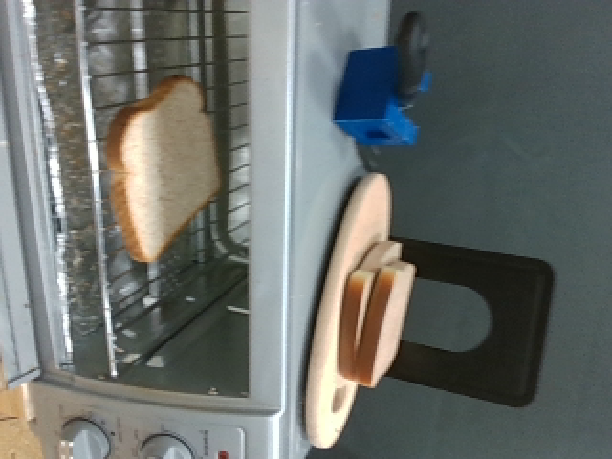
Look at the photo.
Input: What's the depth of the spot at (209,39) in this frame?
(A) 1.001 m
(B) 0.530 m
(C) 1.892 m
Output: (B)
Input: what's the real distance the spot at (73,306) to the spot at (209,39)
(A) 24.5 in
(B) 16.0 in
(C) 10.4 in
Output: (C)
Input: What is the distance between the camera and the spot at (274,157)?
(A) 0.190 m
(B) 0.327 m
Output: (B)
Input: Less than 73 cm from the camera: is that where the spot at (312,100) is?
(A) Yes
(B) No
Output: (A)
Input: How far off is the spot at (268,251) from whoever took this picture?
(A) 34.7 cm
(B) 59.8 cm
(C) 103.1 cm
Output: (A)
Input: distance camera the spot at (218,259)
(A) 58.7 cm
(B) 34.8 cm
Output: (A)
